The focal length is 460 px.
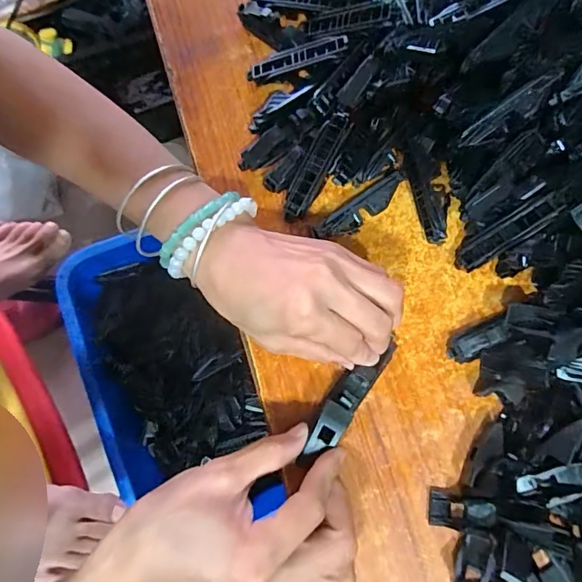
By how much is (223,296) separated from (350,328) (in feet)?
0.238

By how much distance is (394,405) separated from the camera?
301 millimetres

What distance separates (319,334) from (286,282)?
0.106 feet

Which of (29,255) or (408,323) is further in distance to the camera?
(29,255)

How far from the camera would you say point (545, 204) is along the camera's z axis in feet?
0.950

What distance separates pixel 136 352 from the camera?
2.158 feet

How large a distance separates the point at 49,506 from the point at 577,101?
0.551 meters

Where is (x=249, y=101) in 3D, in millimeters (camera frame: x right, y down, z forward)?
(-32, -147, 343)

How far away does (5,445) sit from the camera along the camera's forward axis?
1.582 feet

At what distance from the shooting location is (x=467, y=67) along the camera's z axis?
28.7cm

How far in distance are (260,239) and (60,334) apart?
0.744 metres

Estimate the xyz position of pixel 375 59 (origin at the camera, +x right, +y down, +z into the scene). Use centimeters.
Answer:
(6.0, -16.4, 30.7)

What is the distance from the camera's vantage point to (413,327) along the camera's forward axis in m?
0.309

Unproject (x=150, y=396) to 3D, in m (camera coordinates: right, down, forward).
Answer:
(-0.189, 0.140, 0.652)

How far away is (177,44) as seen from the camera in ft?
1.165

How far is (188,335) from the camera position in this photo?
0.676 metres

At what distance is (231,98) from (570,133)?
0.800ft

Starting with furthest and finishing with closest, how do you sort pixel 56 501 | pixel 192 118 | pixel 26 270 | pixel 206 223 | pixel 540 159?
1. pixel 26 270
2. pixel 56 501
3. pixel 192 118
4. pixel 540 159
5. pixel 206 223

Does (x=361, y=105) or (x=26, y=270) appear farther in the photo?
(x=26, y=270)

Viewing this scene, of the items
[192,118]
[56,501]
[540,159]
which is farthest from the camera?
[56,501]

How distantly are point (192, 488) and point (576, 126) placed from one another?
1.054 feet

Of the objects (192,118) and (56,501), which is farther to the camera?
(56,501)

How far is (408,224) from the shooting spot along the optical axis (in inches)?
12.75
